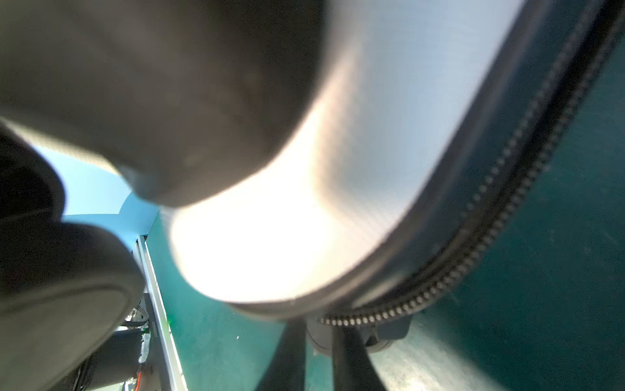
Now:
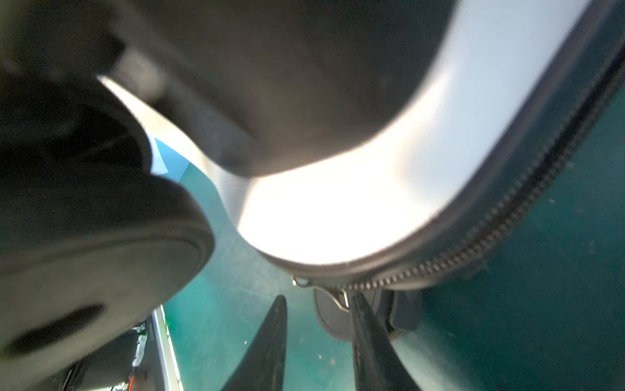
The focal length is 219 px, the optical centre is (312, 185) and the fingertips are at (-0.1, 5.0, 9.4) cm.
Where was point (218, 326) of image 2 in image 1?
[213, 322]
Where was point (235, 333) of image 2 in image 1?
[228, 329]
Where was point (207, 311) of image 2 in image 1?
[203, 307]
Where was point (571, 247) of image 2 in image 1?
[537, 238]
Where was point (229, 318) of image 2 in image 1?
[223, 314]
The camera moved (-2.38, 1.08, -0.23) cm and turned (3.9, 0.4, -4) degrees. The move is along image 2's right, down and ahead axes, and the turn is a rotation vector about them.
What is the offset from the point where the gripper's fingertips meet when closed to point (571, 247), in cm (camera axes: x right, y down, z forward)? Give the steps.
In image 1: (537, 238)
Lens distortion: small
Corrected for the turn = (537, 238) rotated by (-3.9, -0.4, 4) degrees = (534, 270)
Parallax in x = 534 - 571 = -37 px
Pixels from centre = 534 - 312 = 222 px
Depth = (focal length · move right - pixels from centre · move ahead) / parallax = (219 · (-2.38) - 222 · (-0.23)) / (-37) = (-521.22 - (-51.06)) / (-37) = -470.16 / (-37) = 12.7 cm
Right of the camera ≈ 15.1 cm
Down from the camera ≈ 3.4 cm
From the fingertips = (right, down, depth) - fingertips = (15.1, 3.4, 12.7) - (-0.1, 5.0, 9.4) = (15.2, -1.6, 3.3) cm
Between the fingers? no
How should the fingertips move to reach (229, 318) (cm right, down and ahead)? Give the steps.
In image 1: (223, 314)
Lens distortion: small
Corrected for the turn = (223, 314) rotated by (-3.9, -0.4, 4) degrees = (208, 328)
Parallax in x = 208 - 229 = -21 px
Pixels from centre = 208 - 312 = -104 px
Depth = (focal length · move right - pixels from centre · move ahead) / parallax = (219 · (-2.38) - (-104) · (-0.23)) / (-21) = (-521.22 - 23.92) / (-21) = -545.14 / (-21) = 26.0 cm
Right of the camera ≈ -9.8 cm
Down from the camera ≈ 14.8 cm
From the fingertips = (right, down, depth) - fingertips = (-9.8, 14.8, 26.0) - (-0.1, 5.0, 9.4) = (-9.7, 9.8, 16.6) cm
Between the fingers? no
